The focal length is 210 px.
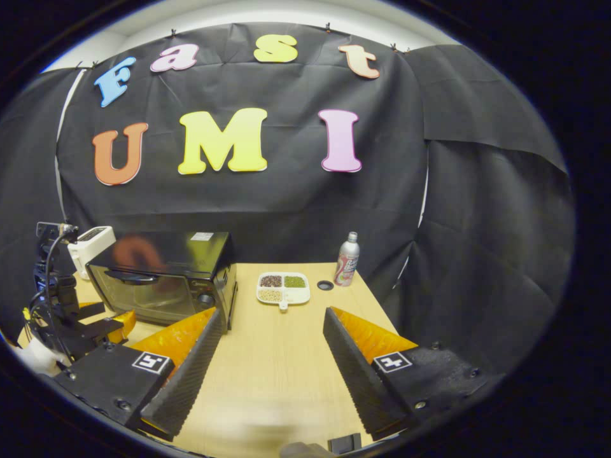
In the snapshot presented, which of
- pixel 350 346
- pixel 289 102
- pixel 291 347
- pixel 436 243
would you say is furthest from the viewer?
pixel 436 243

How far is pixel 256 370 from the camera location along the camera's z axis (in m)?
0.31

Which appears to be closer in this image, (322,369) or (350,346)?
(350,346)

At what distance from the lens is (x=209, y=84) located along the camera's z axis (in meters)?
0.55

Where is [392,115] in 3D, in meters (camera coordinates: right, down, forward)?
(0.408, -0.554, 0.696)

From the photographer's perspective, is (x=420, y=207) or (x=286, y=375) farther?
(x=420, y=207)

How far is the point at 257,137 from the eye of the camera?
0.65 meters

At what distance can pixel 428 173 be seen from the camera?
781mm

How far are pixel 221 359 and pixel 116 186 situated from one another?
0.85 metres

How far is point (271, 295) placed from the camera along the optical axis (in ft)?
1.80

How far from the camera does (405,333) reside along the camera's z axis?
2.721 feet

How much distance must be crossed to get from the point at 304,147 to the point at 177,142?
1.588 feet

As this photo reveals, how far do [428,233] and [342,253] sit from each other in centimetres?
49.4

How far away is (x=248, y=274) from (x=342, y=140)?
2.160 ft

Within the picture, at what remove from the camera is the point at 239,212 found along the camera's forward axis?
72.0 centimetres

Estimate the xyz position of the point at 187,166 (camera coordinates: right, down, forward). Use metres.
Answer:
(-0.425, -0.267, 0.627)

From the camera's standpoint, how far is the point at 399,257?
923 mm
